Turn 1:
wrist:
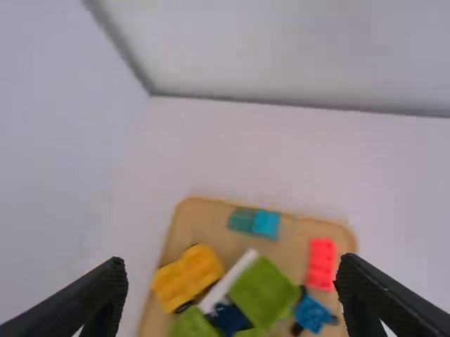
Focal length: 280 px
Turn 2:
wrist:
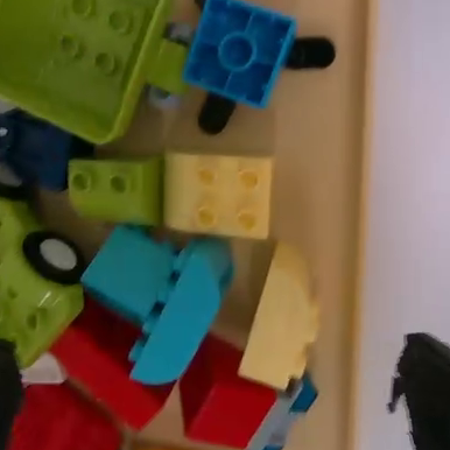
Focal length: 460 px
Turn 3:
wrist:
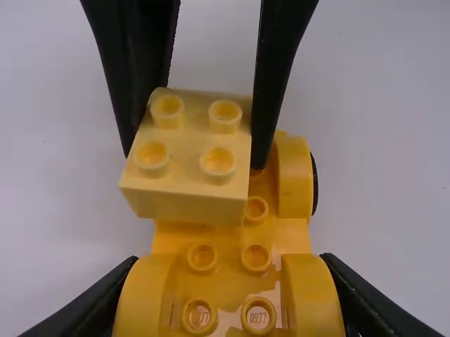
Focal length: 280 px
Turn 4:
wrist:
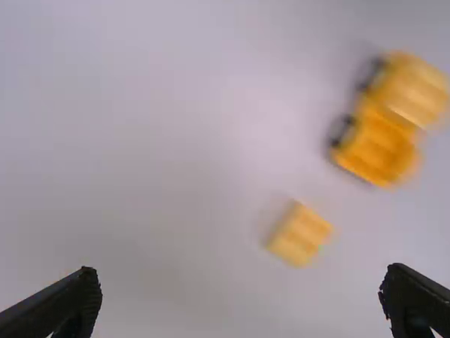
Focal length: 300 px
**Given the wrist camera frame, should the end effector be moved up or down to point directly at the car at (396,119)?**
up

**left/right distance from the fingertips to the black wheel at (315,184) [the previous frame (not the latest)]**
2.9 centimeters to the right

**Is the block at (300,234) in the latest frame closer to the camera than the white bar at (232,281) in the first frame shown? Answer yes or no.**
yes

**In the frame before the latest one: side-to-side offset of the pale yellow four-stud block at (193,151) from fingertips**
1.1 centimeters to the left

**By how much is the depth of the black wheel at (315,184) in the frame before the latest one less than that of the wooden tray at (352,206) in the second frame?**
9.0 centimeters

